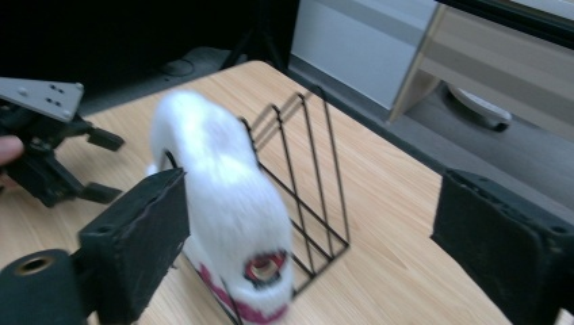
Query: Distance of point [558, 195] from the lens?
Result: 52.1 inches
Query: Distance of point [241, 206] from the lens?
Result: 7.4 inches
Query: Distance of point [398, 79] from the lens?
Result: 55.6 inches
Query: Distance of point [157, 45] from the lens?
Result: 59.8 inches
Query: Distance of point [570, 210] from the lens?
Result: 49.8 inches
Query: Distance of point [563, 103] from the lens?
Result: 41.1 inches
